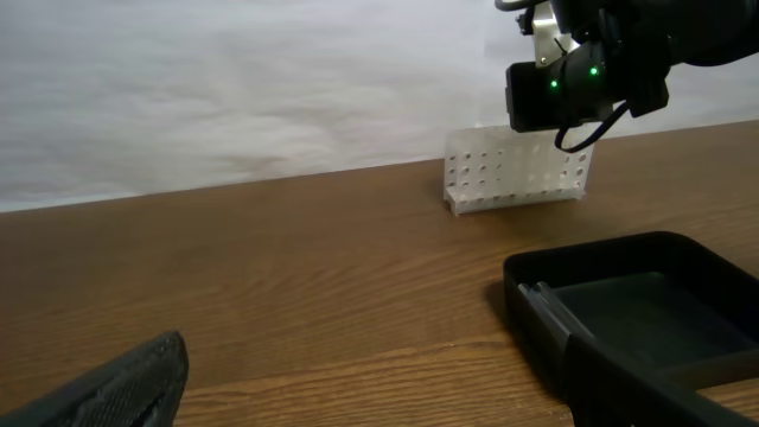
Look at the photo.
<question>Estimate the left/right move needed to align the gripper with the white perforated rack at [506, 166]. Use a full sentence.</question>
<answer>In the left-right direction, the white perforated rack at [506, 166] is displaced from the claw by 0.156 metres right.</answer>
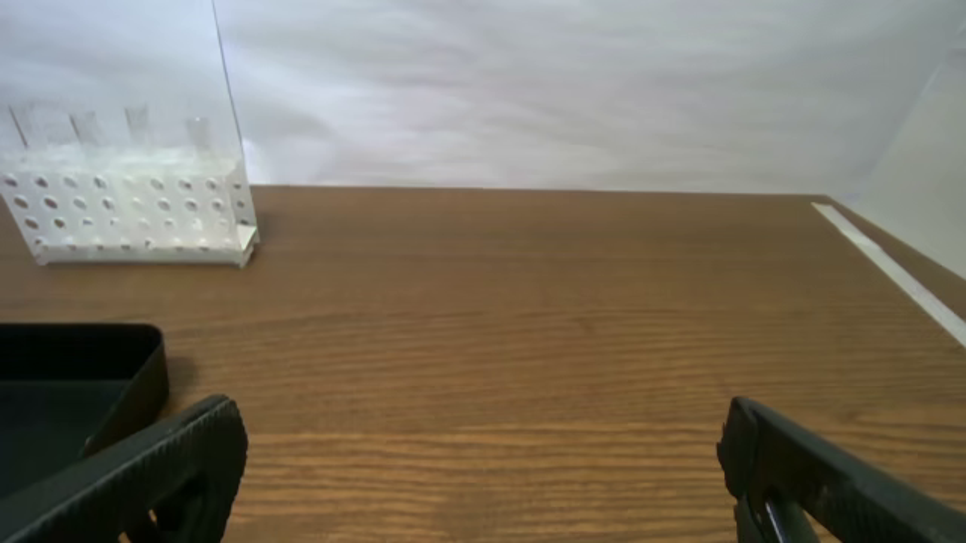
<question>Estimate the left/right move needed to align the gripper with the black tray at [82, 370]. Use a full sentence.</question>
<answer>In the left-right direction, the black tray at [82, 370] is displaced from the claw by 0.266 metres left.</answer>
